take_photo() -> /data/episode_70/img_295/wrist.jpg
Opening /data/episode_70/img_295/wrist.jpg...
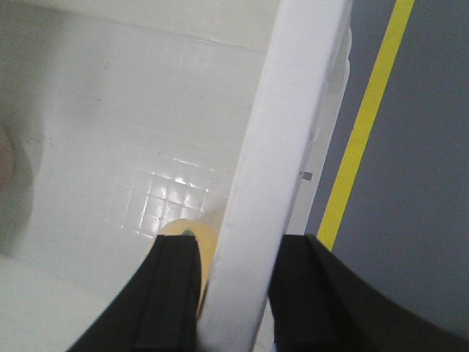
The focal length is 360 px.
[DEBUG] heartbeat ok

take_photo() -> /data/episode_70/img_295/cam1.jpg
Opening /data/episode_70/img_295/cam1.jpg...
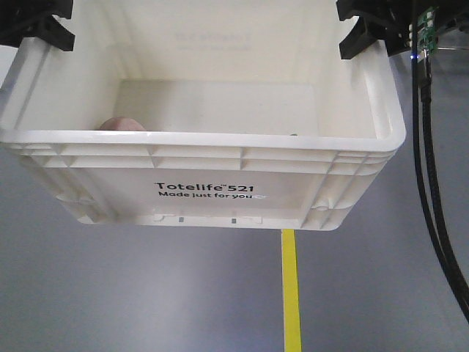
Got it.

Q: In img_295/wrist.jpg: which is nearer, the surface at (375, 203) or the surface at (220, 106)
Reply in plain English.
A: In the depth comparison of the surface at (375, 203) and the surface at (220, 106), the closer one is the surface at (220, 106).
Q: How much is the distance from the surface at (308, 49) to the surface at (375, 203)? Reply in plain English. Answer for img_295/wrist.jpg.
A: Measured in 3D, the distance from the surface at (308, 49) to the surface at (375, 203) is 1040 millimeters.
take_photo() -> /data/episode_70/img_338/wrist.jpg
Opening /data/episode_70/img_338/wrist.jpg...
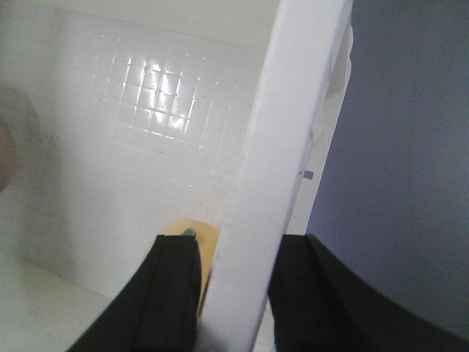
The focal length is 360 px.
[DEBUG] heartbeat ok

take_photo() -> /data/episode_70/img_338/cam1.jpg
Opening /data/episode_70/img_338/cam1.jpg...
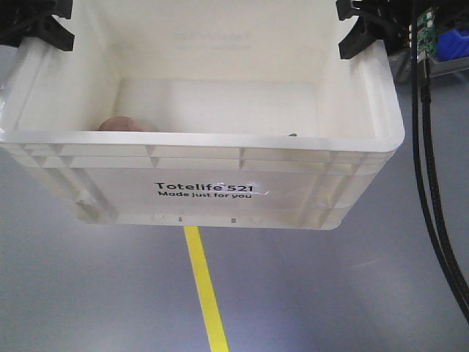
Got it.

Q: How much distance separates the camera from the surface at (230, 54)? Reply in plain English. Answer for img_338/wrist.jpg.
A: From where the picture was taken, the surface at (230, 54) is about 327 millimeters away.
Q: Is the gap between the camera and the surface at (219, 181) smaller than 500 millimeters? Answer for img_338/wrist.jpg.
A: Yes
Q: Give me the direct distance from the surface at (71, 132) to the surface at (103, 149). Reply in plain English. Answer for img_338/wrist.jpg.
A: distance from the surface at (71, 132) to the surface at (103, 149) is roughly 39 millimeters
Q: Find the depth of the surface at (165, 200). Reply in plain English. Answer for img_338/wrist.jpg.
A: Seen from the camera, the surface at (165, 200) lies at a depth of 342 millimeters.
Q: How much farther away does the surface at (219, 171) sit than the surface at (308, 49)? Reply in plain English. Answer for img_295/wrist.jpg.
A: Compared with the surface at (308, 49), the surface at (219, 171) is farther from the lens by 241 millimeters.
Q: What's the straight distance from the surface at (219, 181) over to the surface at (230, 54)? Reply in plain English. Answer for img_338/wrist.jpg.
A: Between the surface at (219, 181) and the surface at (230, 54), the distance is 116 millimeters.
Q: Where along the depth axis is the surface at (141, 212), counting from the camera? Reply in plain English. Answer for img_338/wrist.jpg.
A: The surface at (141, 212) has a depth from the camera of 347 millimeters.
